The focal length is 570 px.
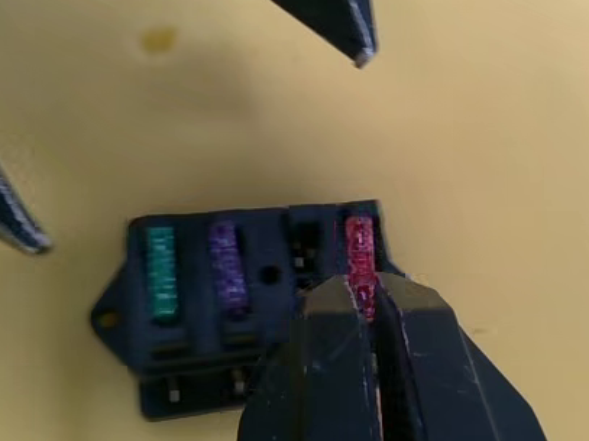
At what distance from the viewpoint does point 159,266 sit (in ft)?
0.41

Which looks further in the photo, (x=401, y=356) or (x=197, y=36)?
(x=197, y=36)

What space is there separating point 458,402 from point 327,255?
0.246 ft

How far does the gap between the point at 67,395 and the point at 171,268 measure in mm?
40

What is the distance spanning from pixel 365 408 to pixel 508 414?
0.02m

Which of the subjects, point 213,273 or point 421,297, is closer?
point 421,297

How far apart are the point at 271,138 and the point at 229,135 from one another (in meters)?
0.01

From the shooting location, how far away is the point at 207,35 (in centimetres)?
17.7

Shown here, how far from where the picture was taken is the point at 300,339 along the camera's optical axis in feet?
0.23

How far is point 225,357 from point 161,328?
1.5 centimetres

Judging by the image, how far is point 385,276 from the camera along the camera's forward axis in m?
0.10

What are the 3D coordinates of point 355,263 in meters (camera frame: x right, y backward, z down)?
(0.011, -0.105, 0.008)

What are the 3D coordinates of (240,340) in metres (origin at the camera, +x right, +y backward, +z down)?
(-0.012, -0.125, 0.027)

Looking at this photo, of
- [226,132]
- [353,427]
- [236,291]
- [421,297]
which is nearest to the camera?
[353,427]

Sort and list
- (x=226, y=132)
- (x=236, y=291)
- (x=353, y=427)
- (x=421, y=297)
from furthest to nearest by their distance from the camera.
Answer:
(x=226, y=132) → (x=236, y=291) → (x=421, y=297) → (x=353, y=427)

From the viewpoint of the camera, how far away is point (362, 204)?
15.2cm

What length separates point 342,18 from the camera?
121mm

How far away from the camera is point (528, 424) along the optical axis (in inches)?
2.49

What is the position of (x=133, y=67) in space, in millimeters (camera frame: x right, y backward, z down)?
(-47, -170, -45)

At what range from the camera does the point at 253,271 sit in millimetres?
132

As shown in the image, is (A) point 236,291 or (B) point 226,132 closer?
(A) point 236,291

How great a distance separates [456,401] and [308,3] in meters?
0.10

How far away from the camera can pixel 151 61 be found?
0.17 meters
